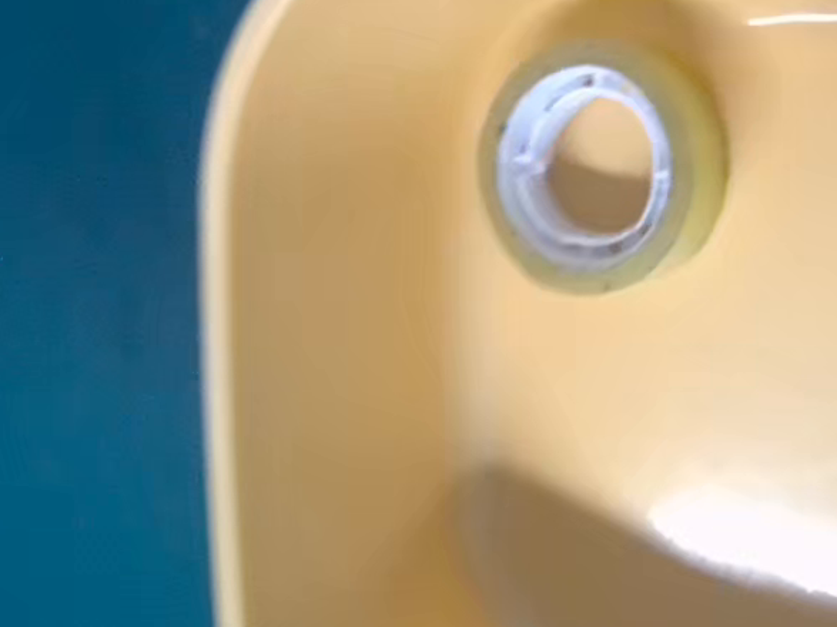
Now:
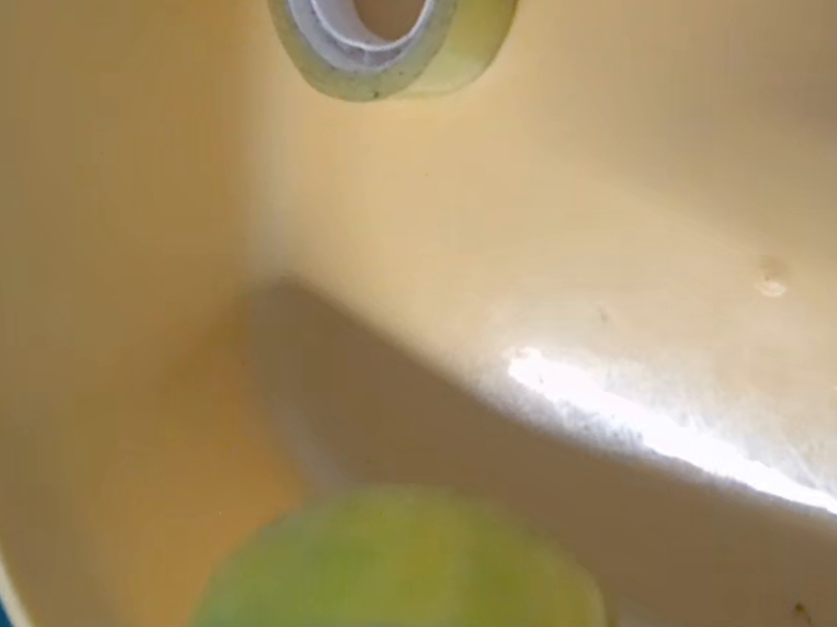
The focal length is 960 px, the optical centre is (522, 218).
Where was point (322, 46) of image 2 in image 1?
[542, 245]
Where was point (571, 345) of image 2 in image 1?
[804, 511]
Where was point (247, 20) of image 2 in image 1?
[456, 227]
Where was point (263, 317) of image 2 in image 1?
[476, 507]
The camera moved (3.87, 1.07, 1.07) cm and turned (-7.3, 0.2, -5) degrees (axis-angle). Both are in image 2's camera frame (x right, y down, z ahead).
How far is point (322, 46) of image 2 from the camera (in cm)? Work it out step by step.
Same point in image 1: (542, 245)
Lens distortion: small, but non-square pixels can throw off triangulation
Depth by eye ≈ 16.3 cm
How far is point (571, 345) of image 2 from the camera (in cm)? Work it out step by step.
Same point in image 1: (804, 511)
Lens distortion: small, but non-square pixels can throw off triangulation
Depth by eye ≈ 17.1 cm
